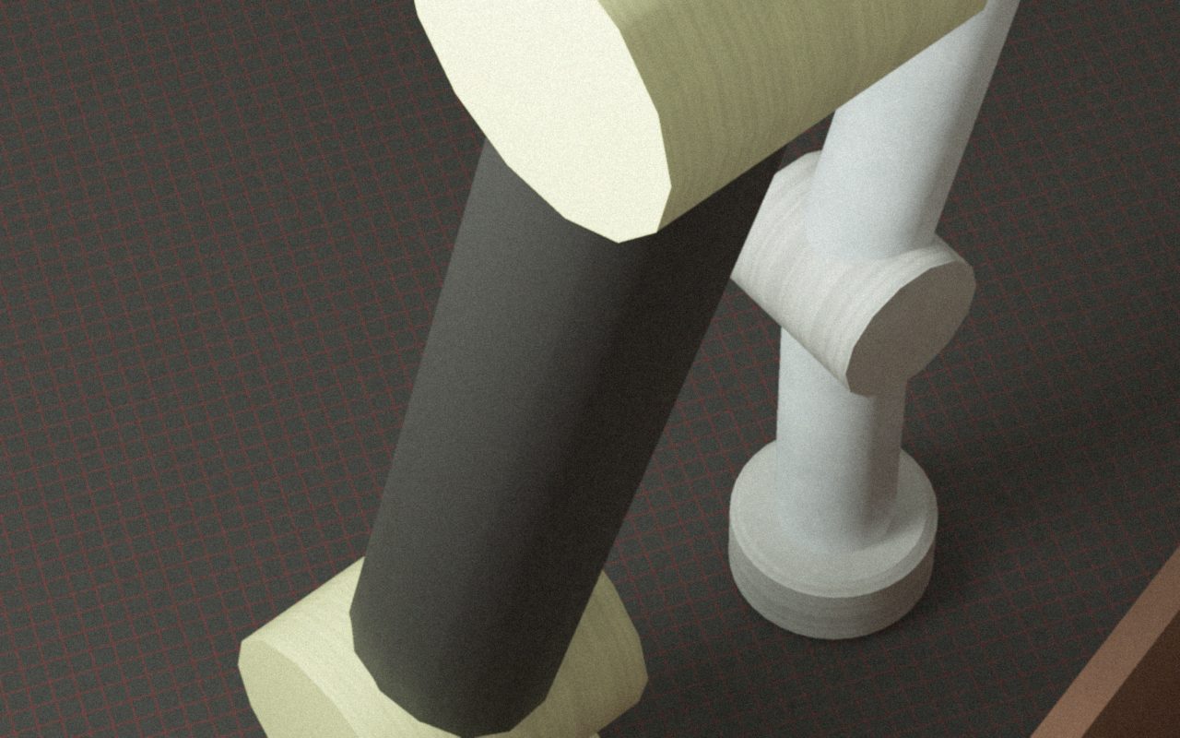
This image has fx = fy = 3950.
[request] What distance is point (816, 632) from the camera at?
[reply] Close to 4.7 ft.
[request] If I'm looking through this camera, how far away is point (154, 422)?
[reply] It's about 4.9 ft away.
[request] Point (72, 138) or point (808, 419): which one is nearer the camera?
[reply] That would be point (808, 419).
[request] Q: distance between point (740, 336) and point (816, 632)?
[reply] Straight line: 0.5 ft.
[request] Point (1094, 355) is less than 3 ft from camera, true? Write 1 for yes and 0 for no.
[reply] 0
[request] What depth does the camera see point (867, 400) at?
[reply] Approximately 4.4 ft.
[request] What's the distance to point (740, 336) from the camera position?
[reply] 4.9 ft.
